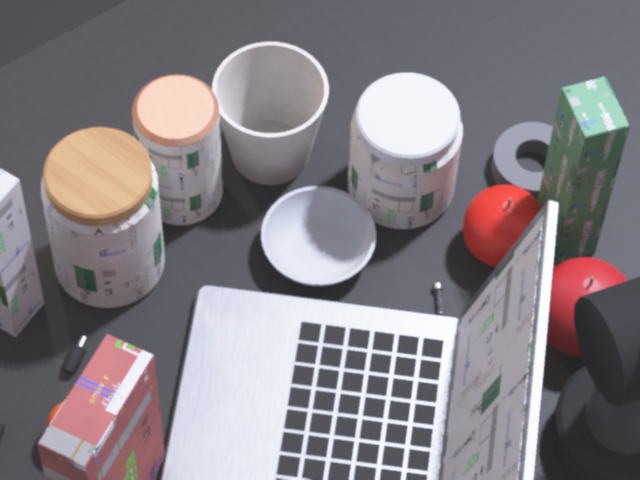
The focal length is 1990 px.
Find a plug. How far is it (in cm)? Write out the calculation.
Position in the image: (75, 356)
Edge pixels: (66, 373), (85, 336)
Size in pixels = sqrt((85 - 66)^2 + (373 - 336)^2) = 42 px
Physical size: about 3.3 cm
Distance from the camera = focal length * physical size / size in pixels = 1990 * 3.3 / 42 = 156.4 cm
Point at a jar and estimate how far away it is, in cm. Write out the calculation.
Position in the image: (103, 217)
Edge pixels: (46, 222), (160, 212)
Size in pixels = sqrt((160 - 46)^2 + (222 - 212)^2) = 114 px
Physical size: about 8.5 cm
Distance from the camera = focal length * physical size / size in pixels = 1990 * 8.5 / 114 = 148.4 cm
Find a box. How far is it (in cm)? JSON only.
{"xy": [583, 164], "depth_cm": 146.2}
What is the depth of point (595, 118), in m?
1.438
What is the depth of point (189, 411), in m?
1.497
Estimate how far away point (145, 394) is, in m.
1.368
